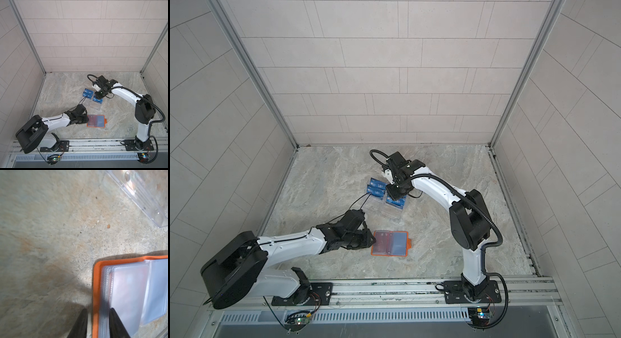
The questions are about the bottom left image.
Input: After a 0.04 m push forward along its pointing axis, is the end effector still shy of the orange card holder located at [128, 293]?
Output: no
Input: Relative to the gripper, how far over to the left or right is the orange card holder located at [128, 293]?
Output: right: 3.8 cm
